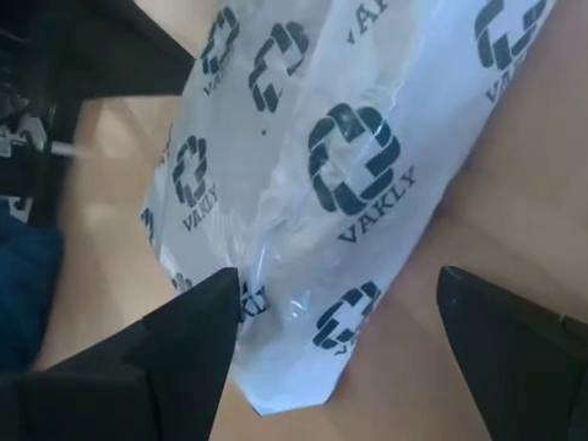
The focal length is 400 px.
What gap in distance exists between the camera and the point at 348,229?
0.10m

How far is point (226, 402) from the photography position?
0.17m

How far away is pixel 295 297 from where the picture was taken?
4.19 inches

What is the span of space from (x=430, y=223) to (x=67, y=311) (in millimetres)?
335

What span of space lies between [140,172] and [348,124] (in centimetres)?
20.1

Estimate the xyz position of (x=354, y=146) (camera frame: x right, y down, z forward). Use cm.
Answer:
(1.4, -1.7, 9.2)

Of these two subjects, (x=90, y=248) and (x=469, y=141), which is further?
(x=90, y=248)

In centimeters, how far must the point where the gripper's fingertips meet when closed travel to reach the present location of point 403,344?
2.3

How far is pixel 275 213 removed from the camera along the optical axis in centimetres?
10.8

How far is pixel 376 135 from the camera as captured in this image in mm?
89

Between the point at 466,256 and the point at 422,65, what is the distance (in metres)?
0.05

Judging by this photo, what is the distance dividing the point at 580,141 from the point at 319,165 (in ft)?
0.19

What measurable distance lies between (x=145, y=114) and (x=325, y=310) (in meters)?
0.21

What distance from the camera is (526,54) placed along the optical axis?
93mm

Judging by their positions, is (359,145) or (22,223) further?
(22,223)

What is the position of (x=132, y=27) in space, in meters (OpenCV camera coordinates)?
(-0.077, -0.093, 0.193)

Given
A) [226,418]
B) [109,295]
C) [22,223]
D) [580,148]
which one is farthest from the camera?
[22,223]

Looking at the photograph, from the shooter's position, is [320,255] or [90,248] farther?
[90,248]

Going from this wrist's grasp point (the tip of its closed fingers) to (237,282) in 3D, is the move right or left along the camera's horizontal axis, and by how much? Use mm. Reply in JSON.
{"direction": "left", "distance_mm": 29}

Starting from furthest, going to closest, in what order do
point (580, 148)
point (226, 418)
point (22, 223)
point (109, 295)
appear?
point (22, 223)
point (109, 295)
point (226, 418)
point (580, 148)

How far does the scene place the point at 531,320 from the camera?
0.07 metres

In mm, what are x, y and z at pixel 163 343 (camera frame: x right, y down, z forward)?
(-21, 20, 66)

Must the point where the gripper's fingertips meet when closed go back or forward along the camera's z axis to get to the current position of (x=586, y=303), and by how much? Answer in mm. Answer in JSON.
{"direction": "back", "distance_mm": 28}

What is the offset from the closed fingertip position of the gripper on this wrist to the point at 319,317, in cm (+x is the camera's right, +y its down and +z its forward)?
(-0.8, 0.9, 0.1)

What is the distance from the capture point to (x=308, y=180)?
0.331 feet

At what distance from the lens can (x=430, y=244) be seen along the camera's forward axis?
0.11m
